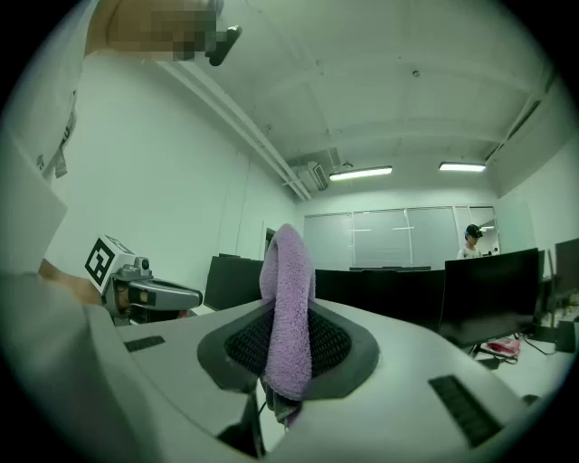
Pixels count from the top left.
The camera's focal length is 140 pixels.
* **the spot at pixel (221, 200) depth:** 1.67 metres.
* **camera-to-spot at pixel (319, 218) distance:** 3.37 metres.
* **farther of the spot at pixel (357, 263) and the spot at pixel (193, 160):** The spot at pixel (357, 263).
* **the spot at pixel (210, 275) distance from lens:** 0.79 metres.
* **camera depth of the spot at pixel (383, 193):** 2.77 metres.
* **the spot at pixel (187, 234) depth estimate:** 1.26 metres.
